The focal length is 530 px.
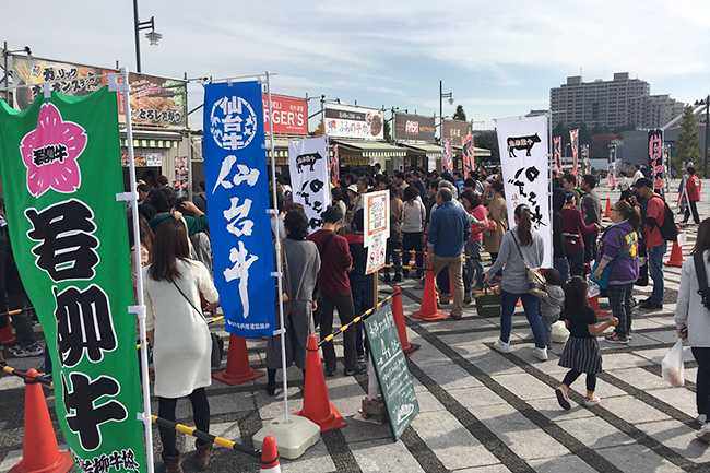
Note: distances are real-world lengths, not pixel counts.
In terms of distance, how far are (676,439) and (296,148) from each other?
623 cm

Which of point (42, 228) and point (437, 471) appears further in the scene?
point (437, 471)

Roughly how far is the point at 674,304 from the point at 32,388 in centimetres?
865

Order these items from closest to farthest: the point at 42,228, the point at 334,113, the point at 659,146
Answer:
the point at 42,228 < the point at 659,146 < the point at 334,113

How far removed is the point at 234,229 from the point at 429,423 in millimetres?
2426

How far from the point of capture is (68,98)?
2.67m

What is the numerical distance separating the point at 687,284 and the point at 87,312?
4337mm

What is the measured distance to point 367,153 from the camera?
2639 centimetres

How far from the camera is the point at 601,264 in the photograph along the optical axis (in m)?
6.48

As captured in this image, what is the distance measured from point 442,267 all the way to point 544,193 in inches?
74.1

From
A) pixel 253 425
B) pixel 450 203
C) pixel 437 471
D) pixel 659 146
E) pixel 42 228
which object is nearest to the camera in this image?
pixel 42 228

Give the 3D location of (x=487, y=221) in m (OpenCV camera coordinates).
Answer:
(2.19, -0.25, 8.79)

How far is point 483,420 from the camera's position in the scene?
479cm

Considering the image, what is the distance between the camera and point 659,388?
17.5 ft

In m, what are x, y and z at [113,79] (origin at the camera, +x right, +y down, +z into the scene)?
(-1.11, -0.72, 2.44)

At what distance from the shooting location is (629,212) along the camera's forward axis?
6.49m

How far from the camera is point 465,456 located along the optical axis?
4.19 m

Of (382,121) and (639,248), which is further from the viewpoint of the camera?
(382,121)

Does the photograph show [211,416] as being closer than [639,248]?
Yes

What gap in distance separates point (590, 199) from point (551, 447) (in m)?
5.45

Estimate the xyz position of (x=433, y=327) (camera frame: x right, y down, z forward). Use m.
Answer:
(1.11, 1.28, 7.54)

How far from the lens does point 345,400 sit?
5262 mm

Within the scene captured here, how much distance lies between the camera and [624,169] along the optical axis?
58.3 m
